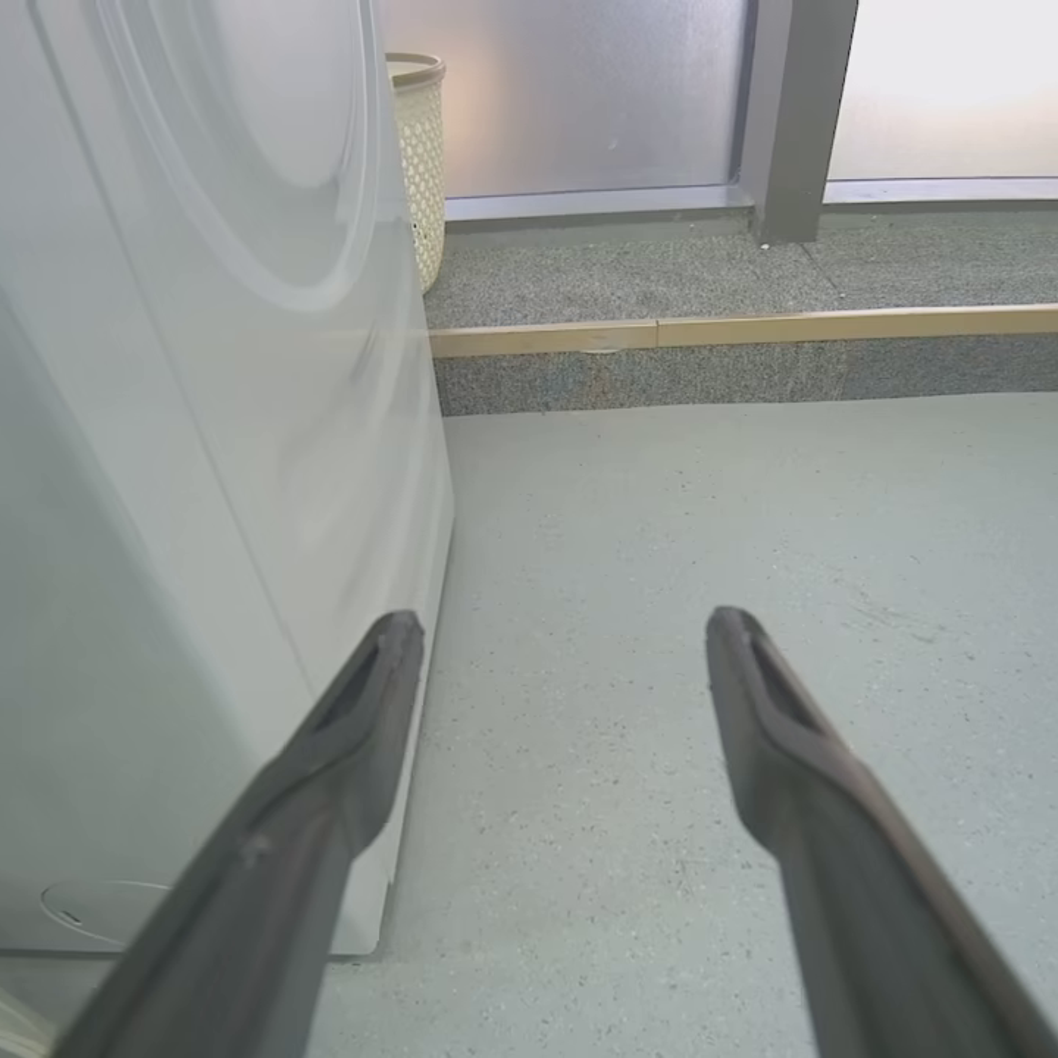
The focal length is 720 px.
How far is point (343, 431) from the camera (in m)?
0.404
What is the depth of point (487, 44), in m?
0.928
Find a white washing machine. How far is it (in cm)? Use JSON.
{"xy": [28, 350], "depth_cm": 17.1}
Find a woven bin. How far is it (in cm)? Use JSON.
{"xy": [413, 68], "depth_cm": 73.3}
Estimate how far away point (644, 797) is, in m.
0.534
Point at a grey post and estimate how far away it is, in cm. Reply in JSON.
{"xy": [811, 53], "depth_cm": 87.0}
